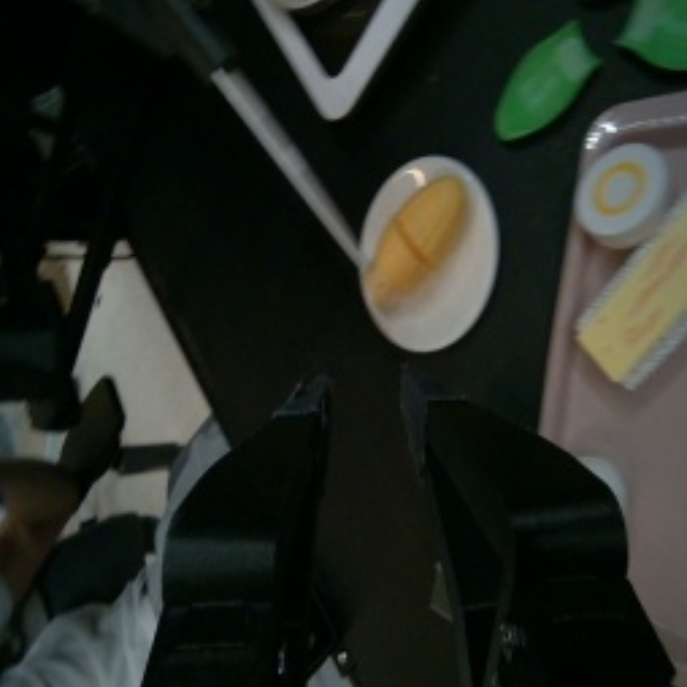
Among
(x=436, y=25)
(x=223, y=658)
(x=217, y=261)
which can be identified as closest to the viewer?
(x=223, y=658)

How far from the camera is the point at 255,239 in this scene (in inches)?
16.72

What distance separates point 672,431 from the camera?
0.757ft

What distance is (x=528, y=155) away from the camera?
279 mm

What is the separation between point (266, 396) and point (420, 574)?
188mm

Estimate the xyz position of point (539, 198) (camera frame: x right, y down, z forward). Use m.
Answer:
(0.127, -0.070, 0.274)

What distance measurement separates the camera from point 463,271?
0.298 m

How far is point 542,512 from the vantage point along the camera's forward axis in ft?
0.238

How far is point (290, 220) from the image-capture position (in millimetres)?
397

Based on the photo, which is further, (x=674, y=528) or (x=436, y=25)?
(x=436, y=25)

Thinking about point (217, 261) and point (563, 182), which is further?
point (217, 261)

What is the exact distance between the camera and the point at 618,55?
252 millimetres

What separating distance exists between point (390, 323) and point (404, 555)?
0.442ft

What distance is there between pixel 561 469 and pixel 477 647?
0.136 feet

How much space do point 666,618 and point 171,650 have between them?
271 millimetres

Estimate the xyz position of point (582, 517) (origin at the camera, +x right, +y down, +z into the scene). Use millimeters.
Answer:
(41, 22, 72)

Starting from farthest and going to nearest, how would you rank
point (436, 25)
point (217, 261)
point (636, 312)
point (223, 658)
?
point (217, 261) → point (436, 25) → point (636, 312) → point (223, 658)

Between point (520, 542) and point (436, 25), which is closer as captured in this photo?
point (520, 542)

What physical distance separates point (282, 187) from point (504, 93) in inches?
8.06

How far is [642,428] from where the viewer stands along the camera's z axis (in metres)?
0.239

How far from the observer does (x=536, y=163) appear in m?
0.276

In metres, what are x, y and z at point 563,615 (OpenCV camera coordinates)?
(0.036, 0.033, 0.068)

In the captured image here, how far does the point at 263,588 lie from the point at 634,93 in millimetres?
290
